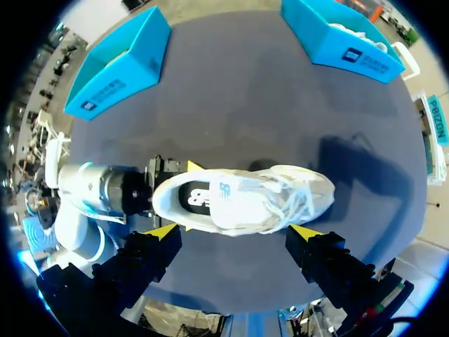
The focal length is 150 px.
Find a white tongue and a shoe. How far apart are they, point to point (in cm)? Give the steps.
White tongue: pixel (236, 205), depth ≈ 17.2 cm
Shoe: pixel (259, 201), depth ≈ 18.1 cm
Gap across the image ≈ 3.0 cm
Depth gap = 18.1 - 17.2 = 0.9 cm
Distance = √(gap across the image² + depth gap²) = √(3.0² + 0.9²) = 3.1 cm
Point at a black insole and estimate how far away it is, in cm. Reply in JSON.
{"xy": [193, 192], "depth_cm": 24.3}
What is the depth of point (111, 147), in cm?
31.2
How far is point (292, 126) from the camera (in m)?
0.27
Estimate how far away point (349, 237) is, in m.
0.25
